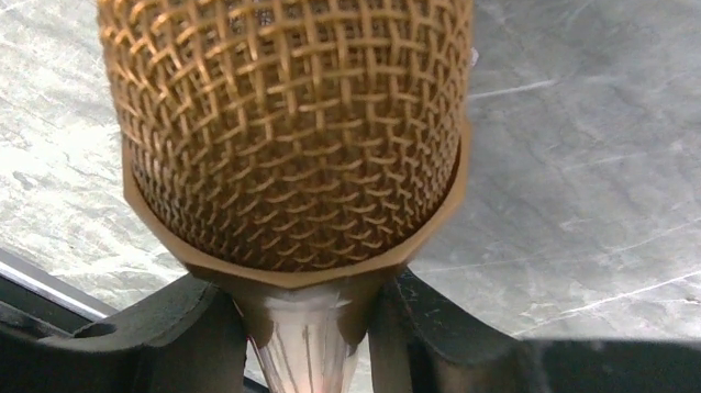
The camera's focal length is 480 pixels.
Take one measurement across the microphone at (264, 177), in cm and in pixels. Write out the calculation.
Real size ≈ 6.2 cm
Endpoints: (124, 177), (466, 177)
Apparent size = 466 - 124 = 342 px
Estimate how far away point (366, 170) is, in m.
0.071
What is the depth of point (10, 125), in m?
0.134
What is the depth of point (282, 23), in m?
0.060
